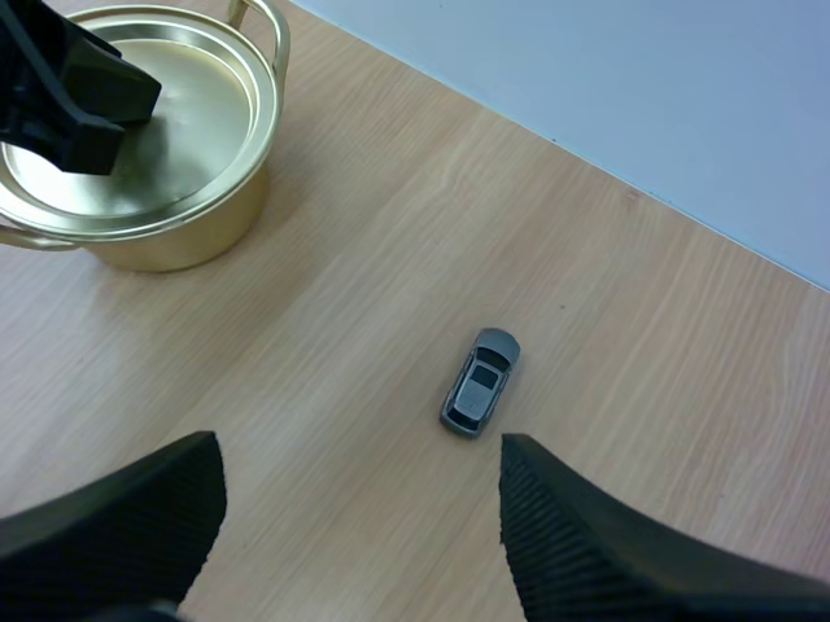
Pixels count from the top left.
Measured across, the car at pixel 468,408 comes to 1.0 inches.
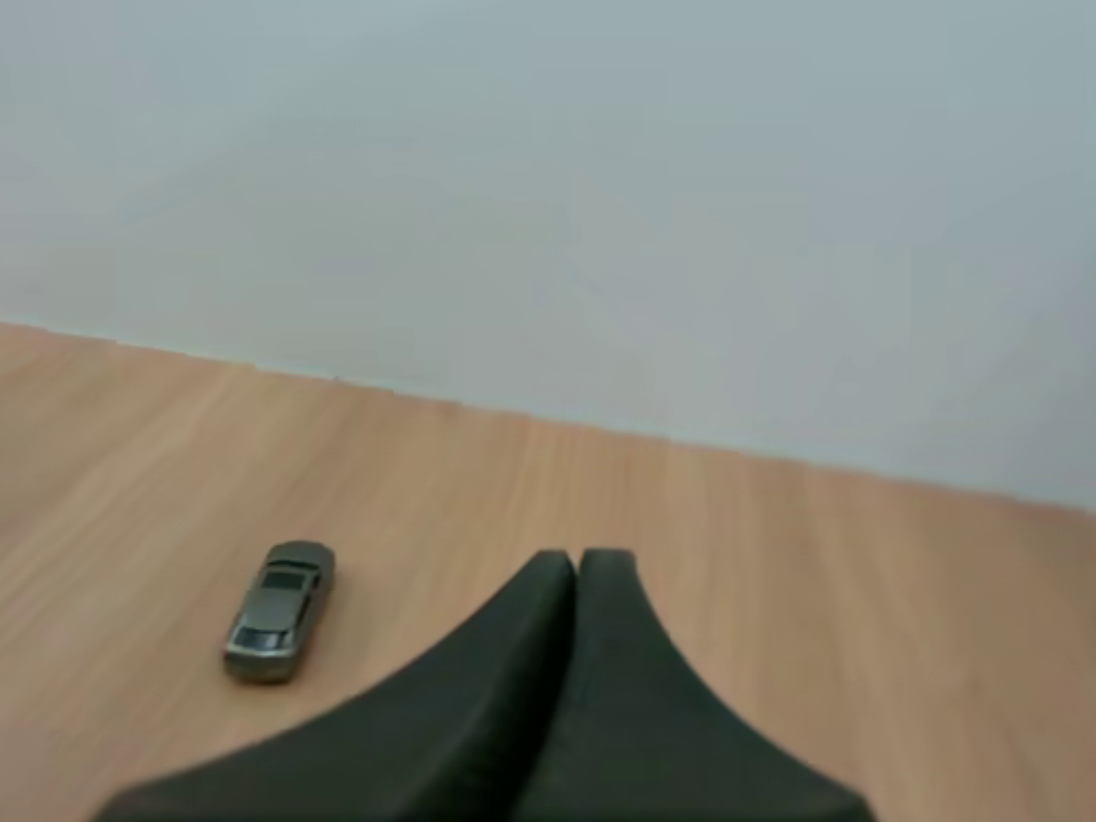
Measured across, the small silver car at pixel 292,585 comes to 1.0 inches.
